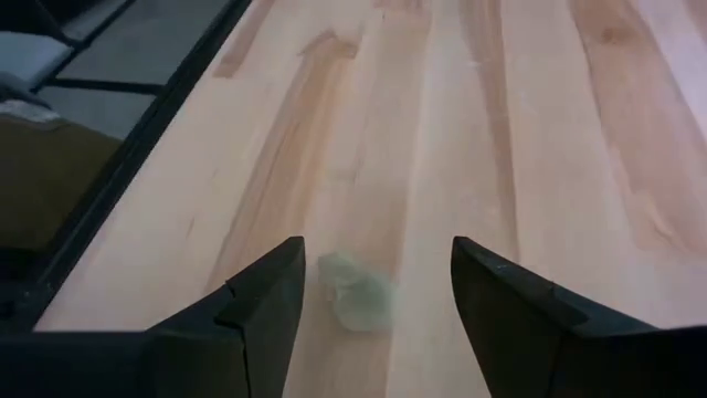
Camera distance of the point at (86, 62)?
187.2 centimetres.
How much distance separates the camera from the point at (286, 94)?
21.4 centimetres.
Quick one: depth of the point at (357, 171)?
17.5 centimetres.
